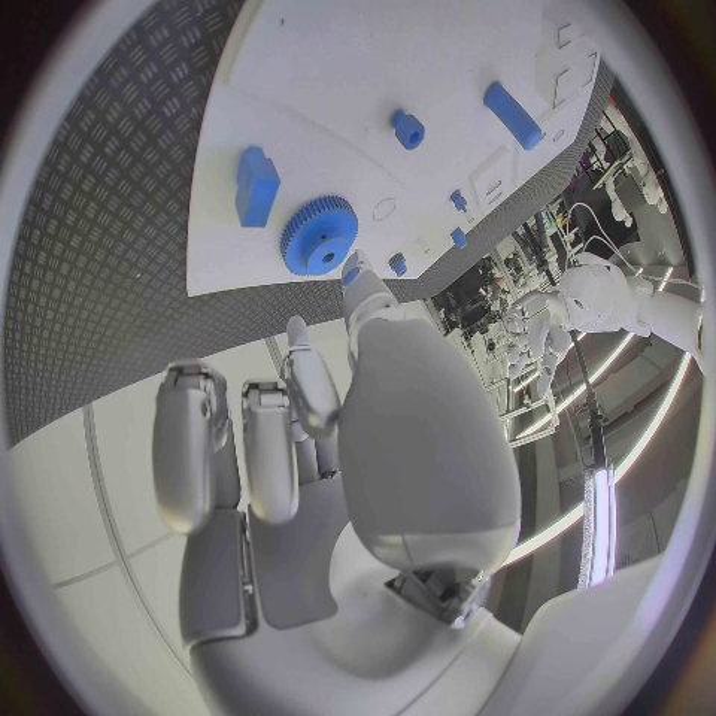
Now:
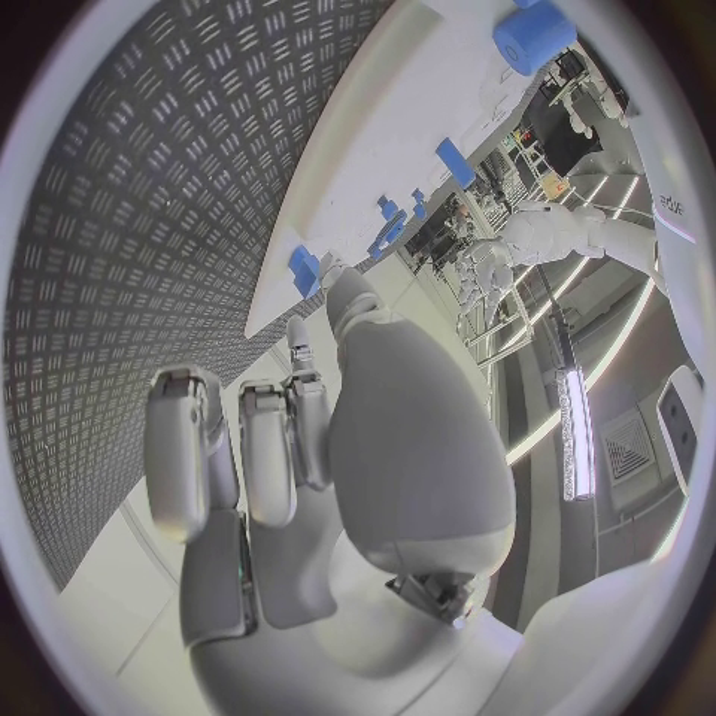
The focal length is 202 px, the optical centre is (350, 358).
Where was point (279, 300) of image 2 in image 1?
[246, 252]
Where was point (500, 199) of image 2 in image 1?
[543, 267]
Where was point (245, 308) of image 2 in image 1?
[181, 224]
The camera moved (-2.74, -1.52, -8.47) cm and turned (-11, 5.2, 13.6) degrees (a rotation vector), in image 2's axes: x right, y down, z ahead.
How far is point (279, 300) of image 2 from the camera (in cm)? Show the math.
In image 1: (246, 252)
Lens distortion: too large to triangulate
Depth: about 18.7 cm
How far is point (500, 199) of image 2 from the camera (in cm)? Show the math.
In image 1: (543, 267)
Lens distortion: too large to triangulate
Depth: about 60.2 cm
